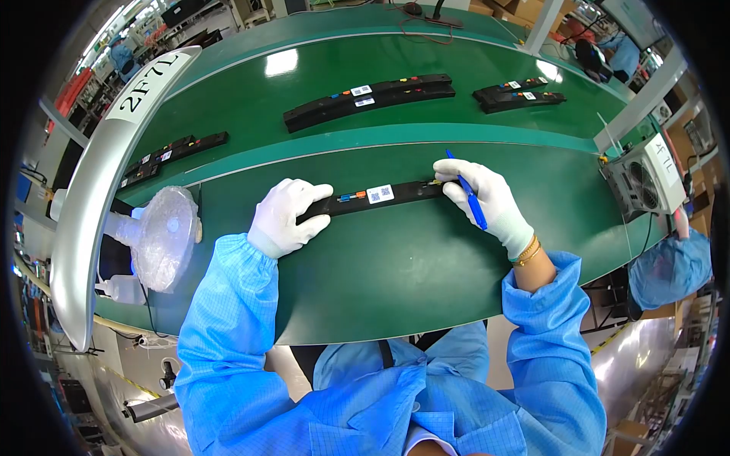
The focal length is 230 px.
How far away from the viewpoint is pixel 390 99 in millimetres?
395

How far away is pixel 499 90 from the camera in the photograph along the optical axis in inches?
15.95

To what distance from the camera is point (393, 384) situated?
0.835 feet

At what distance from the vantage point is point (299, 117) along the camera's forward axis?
0.378 meters

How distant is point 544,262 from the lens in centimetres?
25.0

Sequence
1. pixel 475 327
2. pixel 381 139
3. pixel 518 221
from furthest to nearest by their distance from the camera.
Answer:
pixel 475 327 > pixel 381 139 > pixel 518 221

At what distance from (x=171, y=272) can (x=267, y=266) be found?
0.729 feet

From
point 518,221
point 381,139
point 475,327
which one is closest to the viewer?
point 518,221

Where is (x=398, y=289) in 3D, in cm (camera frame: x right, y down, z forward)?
(4.6, 8.4, 30.9)

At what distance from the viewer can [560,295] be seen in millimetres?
228

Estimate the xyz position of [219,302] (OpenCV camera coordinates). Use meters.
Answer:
(-0.199, 0.099, 0.260)

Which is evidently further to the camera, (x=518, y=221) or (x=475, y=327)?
(x=475, y=327)

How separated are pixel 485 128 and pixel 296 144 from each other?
1.156ft

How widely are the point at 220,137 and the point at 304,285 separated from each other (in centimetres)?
36.5

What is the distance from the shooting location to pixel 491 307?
298 millimetres

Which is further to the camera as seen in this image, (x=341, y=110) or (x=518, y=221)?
(x=341, y=110)

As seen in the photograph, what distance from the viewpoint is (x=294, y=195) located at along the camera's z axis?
29.3 centimetres

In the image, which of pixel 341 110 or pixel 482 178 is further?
pixel 341 110

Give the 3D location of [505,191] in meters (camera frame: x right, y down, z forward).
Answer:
(0.183, -0.050, 0.265)

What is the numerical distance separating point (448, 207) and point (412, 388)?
0.845 feet

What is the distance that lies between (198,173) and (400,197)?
406 mm

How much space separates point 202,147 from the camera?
40.0cm

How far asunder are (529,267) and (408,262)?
0.568ft
